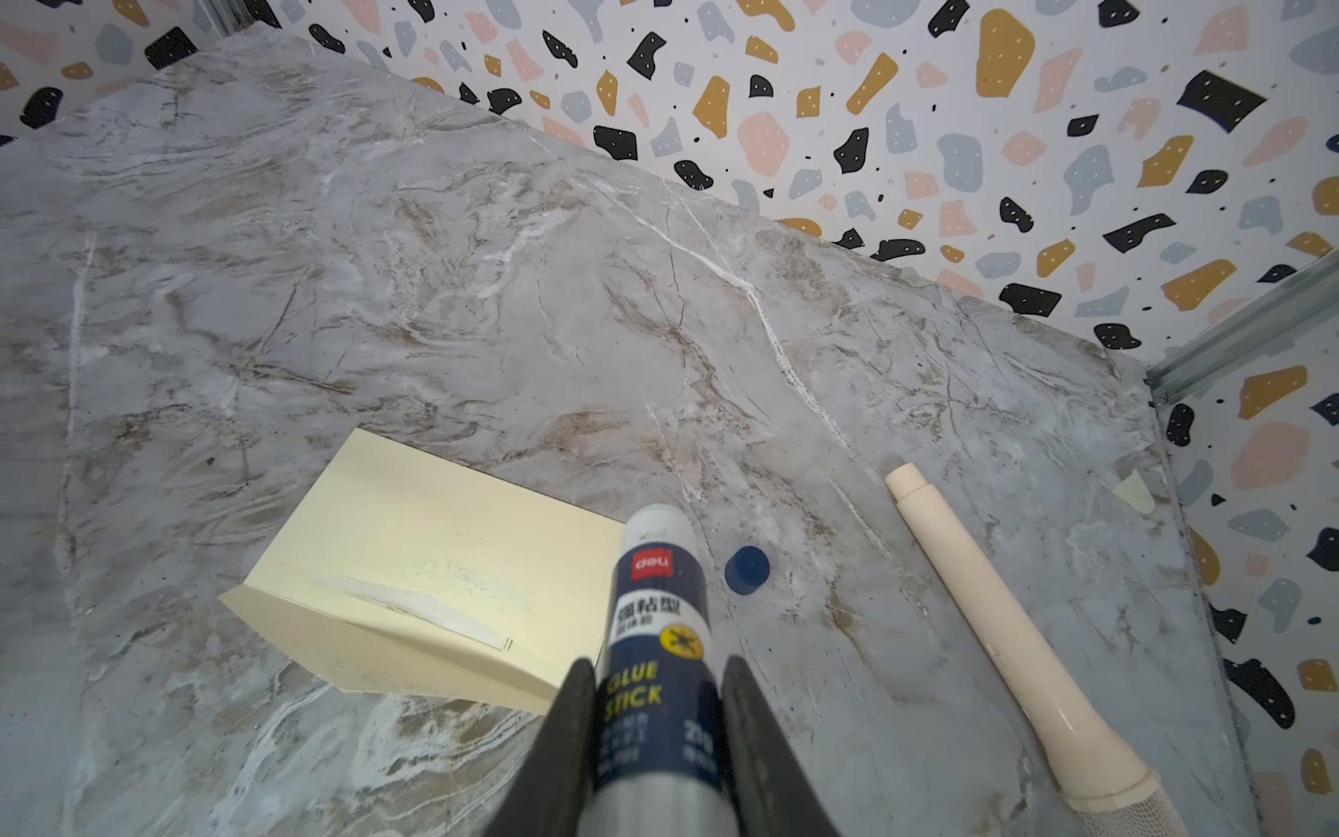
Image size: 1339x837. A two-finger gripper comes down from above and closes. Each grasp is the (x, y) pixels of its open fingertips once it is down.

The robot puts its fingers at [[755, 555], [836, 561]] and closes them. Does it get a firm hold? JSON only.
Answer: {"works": false, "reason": "finger_hits_object"}

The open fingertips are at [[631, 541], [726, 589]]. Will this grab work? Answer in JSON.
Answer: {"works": false, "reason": "finger_hits_object"}

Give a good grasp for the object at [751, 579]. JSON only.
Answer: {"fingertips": [[721, 544], [767, 601]]}

